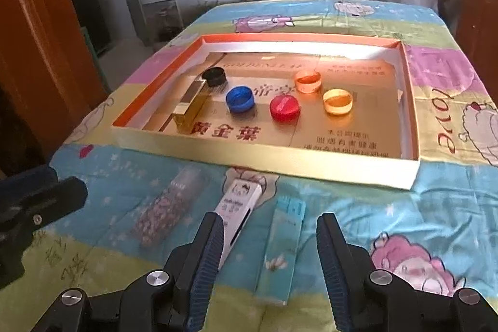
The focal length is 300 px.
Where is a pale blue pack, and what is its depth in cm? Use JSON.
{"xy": [283, 247], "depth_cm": 19.3}
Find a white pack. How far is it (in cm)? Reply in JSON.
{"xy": [236, 209], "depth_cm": 22.1}
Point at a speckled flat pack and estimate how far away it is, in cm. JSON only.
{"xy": [169, 211], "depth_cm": 22.1}
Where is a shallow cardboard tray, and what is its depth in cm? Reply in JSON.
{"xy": [263, 166], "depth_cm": 25.2}
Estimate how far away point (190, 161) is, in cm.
27.8
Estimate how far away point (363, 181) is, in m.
0.23
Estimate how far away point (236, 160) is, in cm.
25.8
